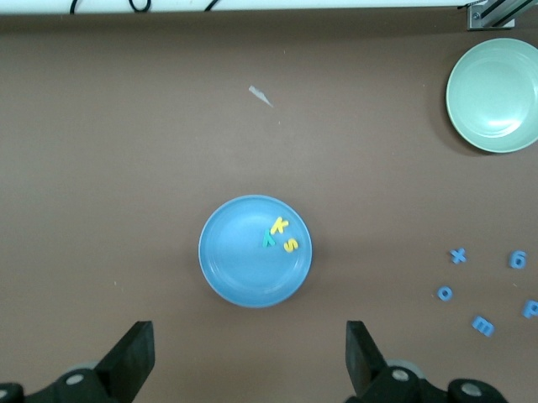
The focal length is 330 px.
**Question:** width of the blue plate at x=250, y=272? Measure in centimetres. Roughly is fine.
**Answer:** 20 cm

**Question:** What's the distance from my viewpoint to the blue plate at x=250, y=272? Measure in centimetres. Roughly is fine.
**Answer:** 59 cm

